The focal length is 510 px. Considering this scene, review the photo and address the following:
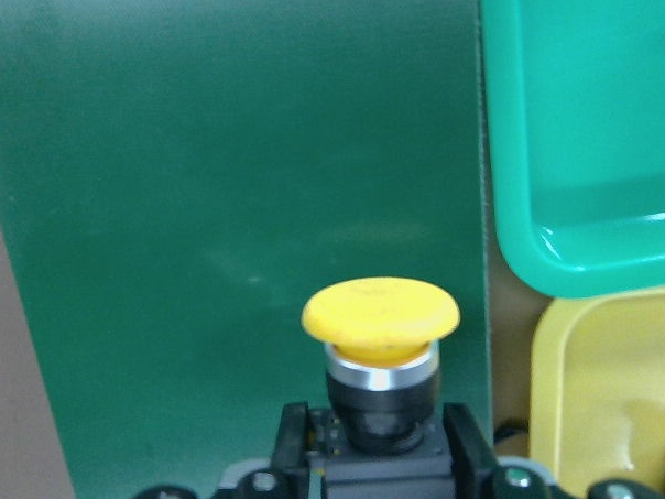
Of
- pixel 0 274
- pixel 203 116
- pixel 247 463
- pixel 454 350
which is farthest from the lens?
pixel 0 274

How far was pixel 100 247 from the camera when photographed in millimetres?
157

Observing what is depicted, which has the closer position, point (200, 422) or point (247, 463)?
point (247, 463)

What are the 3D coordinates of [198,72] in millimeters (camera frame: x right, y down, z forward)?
(-38, -51, 146)

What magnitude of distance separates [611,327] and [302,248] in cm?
17.6

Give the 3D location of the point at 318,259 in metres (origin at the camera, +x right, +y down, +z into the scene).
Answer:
(-0.004, 0.003, 0.162)

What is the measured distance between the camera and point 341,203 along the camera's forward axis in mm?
158

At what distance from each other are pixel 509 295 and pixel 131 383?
0.170 m

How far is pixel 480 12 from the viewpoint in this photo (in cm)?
18.8

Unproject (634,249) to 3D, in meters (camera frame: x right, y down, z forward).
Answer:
(0.129, 0.000, 0.214)

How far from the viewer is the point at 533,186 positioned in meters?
0.228

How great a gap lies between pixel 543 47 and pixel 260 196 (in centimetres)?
14.4

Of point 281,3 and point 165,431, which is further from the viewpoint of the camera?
point 165,431

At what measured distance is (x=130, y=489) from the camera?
17.9cm

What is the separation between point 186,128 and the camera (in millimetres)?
150

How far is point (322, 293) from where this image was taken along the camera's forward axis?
15.1 cm

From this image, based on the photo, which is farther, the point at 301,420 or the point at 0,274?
the point at 0,274

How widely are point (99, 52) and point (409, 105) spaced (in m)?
0.090

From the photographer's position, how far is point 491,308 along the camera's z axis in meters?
0.247

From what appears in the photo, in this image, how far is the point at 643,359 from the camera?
0.832ft

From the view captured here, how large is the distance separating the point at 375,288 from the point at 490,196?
0.083 m

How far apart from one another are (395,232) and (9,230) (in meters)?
0.118

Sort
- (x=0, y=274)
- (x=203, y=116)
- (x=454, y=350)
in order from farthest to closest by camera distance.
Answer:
(x=0, y=274) → (x=454, y=350) → (x=203, y=116)
